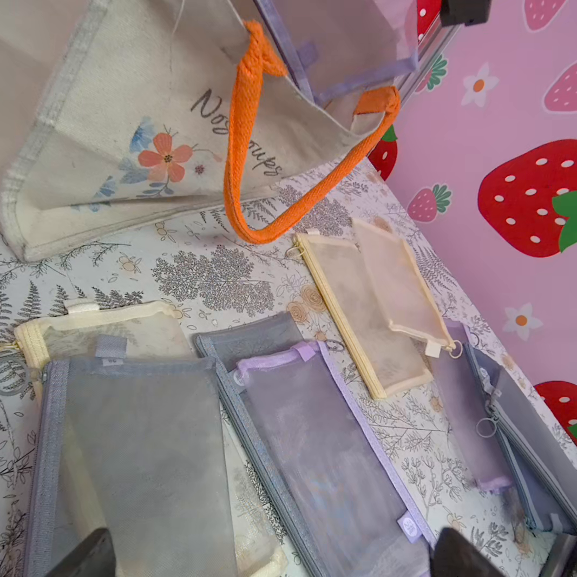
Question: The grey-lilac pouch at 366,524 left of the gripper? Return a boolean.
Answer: false

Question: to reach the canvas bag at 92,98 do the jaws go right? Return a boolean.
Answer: false

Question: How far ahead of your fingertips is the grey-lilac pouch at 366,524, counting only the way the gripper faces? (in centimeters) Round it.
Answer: 15cm ahead.

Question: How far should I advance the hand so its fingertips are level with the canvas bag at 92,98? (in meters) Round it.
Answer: Close to 0.20m.

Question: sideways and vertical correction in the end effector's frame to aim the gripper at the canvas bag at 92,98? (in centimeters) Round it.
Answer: Shift 12cm to the left and 11cm up.

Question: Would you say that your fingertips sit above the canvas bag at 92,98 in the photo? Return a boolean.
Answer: False.

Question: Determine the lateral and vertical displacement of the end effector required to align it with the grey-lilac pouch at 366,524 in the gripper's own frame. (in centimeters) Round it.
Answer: Go 8cm to the right and 20cm down.

